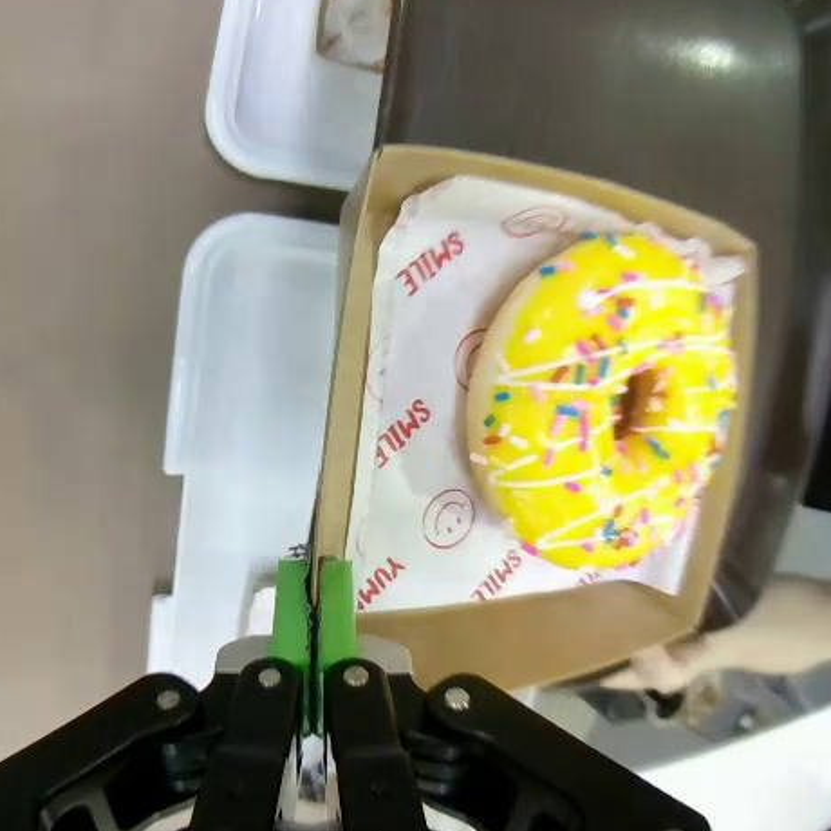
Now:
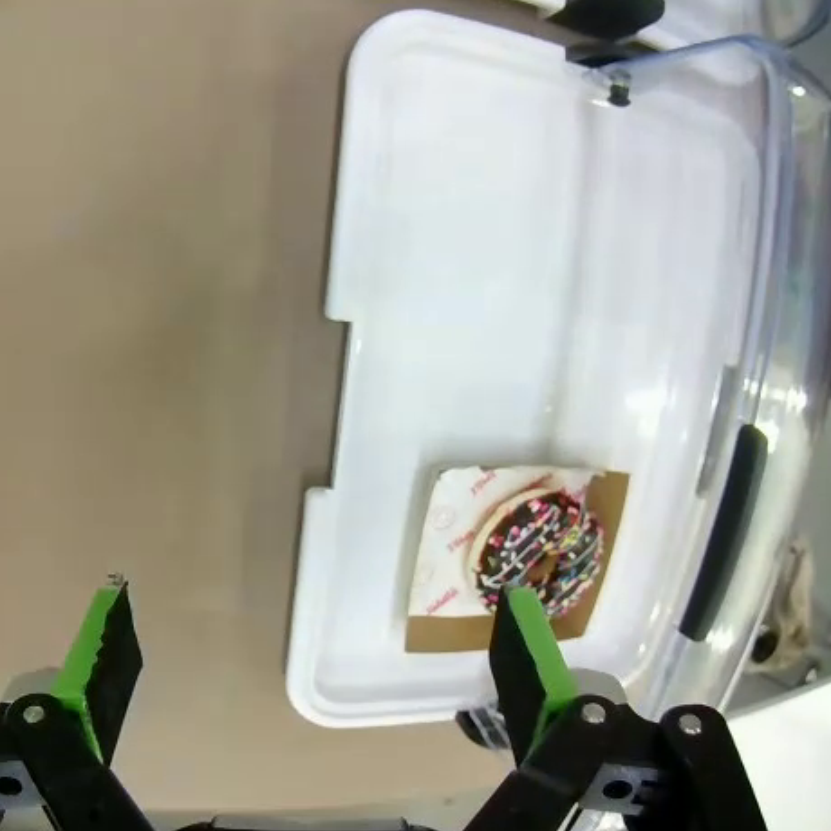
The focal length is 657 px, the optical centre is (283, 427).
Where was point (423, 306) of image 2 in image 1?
[246, 457]
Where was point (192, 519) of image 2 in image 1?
[69, 608]
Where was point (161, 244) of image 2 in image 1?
[39, 405]
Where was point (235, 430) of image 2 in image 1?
[99, 545]
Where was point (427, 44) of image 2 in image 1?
[252, 241]
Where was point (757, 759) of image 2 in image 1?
hidden
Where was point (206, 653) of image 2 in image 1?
[86, 706]
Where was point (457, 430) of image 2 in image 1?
[278, 552]
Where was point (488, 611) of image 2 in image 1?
hidden
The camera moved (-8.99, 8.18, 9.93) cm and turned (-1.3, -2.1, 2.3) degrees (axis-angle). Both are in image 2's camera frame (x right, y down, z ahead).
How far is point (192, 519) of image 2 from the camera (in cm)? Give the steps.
Match in image 1: (69, 608)
Lens distortion: too large to triangulate
Depth ≈ 39.8 cm
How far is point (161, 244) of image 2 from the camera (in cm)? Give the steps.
Match in image 1: (39, 405)
Lens distortion: too large to triangulate
Depth ≈ 34.9 cm
